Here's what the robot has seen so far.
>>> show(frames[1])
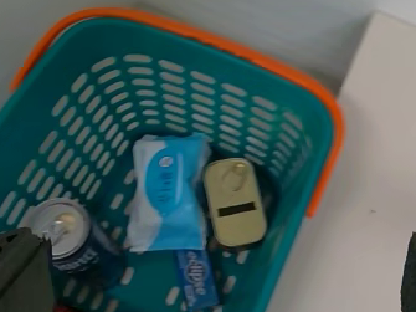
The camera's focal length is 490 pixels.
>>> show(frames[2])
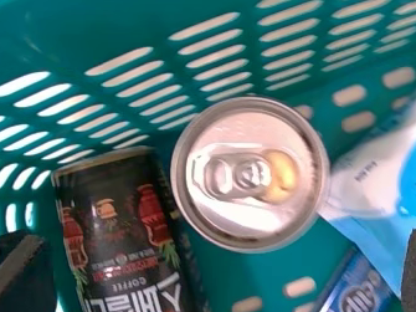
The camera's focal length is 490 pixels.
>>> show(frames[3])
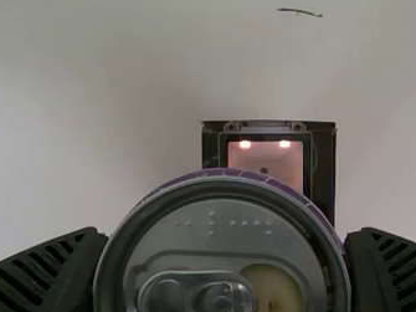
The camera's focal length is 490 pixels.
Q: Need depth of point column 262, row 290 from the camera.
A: ~10.3 cm
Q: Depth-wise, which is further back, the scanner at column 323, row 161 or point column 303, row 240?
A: the scanner at column 323, row 161
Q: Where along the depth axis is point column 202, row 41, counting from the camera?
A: ~26.0 cm
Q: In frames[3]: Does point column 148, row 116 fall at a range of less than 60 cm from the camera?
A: yes
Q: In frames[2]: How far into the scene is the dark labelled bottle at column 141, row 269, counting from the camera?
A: ~26.0 cm
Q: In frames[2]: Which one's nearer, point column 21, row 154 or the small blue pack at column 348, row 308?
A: point column 21, row 154
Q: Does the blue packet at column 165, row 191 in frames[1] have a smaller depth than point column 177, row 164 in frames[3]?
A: no
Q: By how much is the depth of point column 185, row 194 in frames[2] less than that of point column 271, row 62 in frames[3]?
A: 8.2 cm
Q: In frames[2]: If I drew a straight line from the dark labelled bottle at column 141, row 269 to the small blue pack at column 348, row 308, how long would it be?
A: ~13.4 cm
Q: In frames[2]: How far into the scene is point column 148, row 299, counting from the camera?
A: ~25.8 cm
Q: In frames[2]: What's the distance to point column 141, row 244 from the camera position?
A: ~26.1 cm
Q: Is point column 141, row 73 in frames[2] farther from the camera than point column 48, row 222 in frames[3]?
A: no
